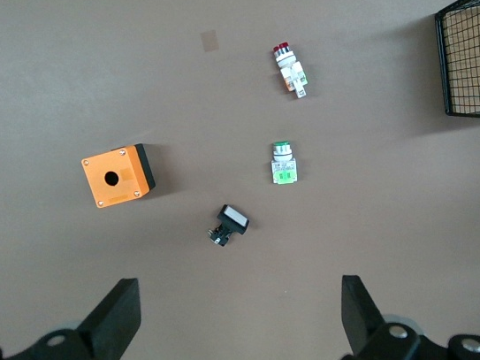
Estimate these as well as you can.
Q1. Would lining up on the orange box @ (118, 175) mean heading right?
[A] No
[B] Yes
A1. [A]

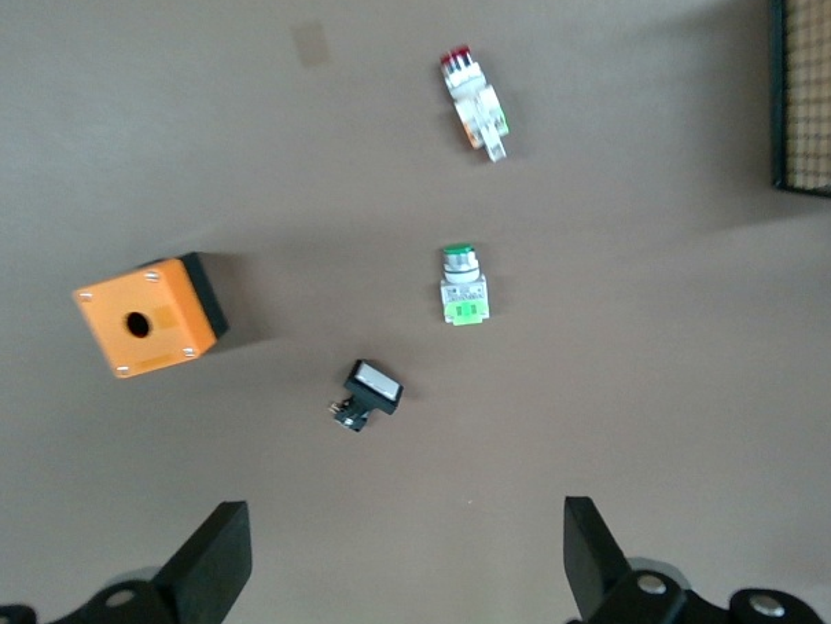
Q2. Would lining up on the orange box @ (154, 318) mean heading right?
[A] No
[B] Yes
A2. [A]

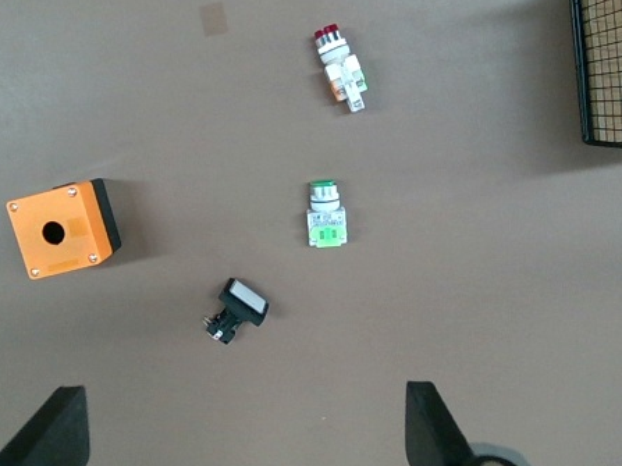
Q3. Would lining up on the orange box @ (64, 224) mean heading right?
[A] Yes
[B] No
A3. [B]

